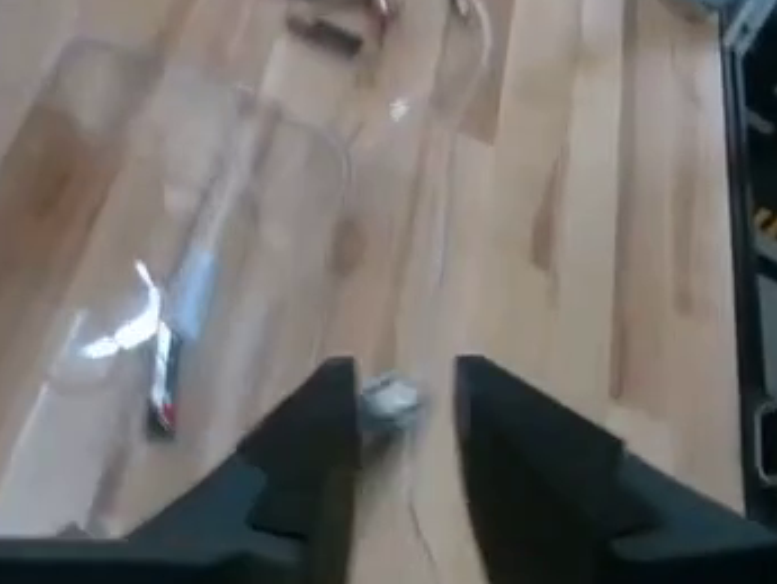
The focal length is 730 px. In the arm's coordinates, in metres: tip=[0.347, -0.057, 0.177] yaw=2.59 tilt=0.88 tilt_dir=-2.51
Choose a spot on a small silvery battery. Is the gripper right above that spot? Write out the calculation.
Small silvery battery: pixel (390, 397)
Going straight down, the gripper lands at: (166, 523)
Gap right in the image ≈ 0.090 m
Gap up in the image ≈ 0.056 m
Image right, in the arm's axes = (cos(yaw), sin(yaw)) = (cos(2.59), sin(2.59)) = (-0.852, 0.524)
Image up, in the arm's axes = (-sin(yaw), cos(yaw)) = (-0.524, -0.852)
Move = gap right * image right + gap up * image up = 0.090 * (-0.852, 0.524) + 0.056 * (-0.524, -0.852) = (-0.106, -0.001) m
Target = tip + move = (0.347, -0.057) + (-0.106, -0.001) = (0.241, -0.058) m
Distance to move = sqrt((-0.106)^2 + (-0.001)^2) = 0.106 m
Lined up (within 0.02 m)? 0.106 >= 0.02, so no
